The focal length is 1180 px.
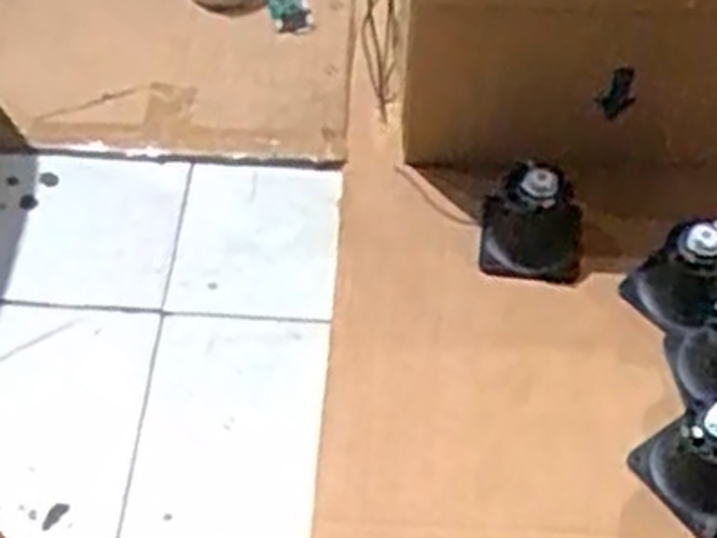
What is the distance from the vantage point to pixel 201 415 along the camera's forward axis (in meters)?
0.958

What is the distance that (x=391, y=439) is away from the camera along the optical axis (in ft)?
3.125

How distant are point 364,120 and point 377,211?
3.87 inches

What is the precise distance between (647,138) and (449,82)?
19.6 cm

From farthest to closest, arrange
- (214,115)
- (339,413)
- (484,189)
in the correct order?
(214,115) > (484,189) > (339,413)

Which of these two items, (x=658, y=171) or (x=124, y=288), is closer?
(x=124, y=288)

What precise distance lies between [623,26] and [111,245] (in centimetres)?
48.5

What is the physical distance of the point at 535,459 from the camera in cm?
94.3

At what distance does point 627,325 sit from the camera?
3.324ft

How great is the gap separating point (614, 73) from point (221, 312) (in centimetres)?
40.9

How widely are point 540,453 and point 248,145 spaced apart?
0.407m

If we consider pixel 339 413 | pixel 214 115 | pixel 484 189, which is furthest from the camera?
pixel 214 115

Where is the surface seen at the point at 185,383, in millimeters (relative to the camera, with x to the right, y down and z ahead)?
(-141, 94, 976)

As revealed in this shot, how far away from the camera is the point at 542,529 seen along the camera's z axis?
2.960 feet

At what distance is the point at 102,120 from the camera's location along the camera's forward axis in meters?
1.149

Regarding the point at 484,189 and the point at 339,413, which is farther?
the point at 484,189

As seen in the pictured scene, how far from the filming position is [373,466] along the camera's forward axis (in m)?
0.935

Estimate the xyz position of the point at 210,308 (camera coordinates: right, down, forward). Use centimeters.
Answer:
(-12.6, 3.4, 102.4)

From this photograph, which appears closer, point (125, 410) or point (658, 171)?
point (125, 410)

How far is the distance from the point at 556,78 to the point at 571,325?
230mm

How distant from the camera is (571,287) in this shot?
1.041 meters

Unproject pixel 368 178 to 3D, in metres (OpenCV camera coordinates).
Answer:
(0.010, -0.084, 1.112)

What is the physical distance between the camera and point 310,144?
112.5 centimetres
